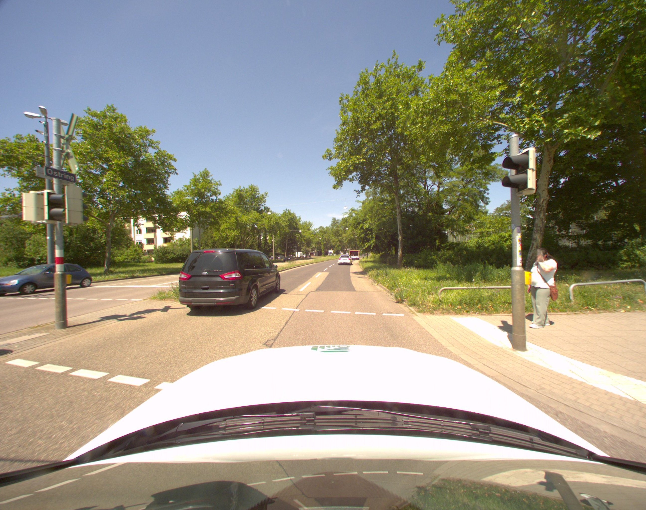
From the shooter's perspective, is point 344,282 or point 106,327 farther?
point 344,282

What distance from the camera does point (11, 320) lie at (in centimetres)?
569

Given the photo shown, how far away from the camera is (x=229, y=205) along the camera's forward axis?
32.5 m

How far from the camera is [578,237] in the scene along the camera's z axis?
1508 cm

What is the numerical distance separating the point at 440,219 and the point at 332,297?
1824 cm

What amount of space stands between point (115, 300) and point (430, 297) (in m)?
9.77

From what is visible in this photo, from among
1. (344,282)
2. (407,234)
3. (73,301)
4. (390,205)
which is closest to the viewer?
(73,301)

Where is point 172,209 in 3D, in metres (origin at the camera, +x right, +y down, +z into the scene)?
(-15.39, -4.31, 24.06)

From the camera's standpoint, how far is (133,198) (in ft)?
76.5

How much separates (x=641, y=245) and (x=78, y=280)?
27638mm

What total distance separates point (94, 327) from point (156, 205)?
86.7 ft

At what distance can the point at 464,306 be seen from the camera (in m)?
5.76

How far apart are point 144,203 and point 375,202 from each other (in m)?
21.0

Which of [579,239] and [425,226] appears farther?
[425,226]

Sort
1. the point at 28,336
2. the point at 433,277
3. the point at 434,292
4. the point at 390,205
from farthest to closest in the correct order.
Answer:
the point at 390,205
the point at 433,277
the point at 434,292
the point at 28,336

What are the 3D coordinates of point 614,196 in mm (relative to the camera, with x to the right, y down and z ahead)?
(15525, -3052, 13091)

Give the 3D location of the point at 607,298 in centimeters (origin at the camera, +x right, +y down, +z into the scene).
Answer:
(649, 103, 559)

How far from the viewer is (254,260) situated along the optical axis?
7273 mm

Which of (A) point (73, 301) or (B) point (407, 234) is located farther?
(B) point (407, 234)

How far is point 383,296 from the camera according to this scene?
8190 millimetres

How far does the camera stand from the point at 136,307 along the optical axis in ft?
22.3

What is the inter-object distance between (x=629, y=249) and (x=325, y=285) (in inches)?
536

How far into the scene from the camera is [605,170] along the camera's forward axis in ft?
40.4
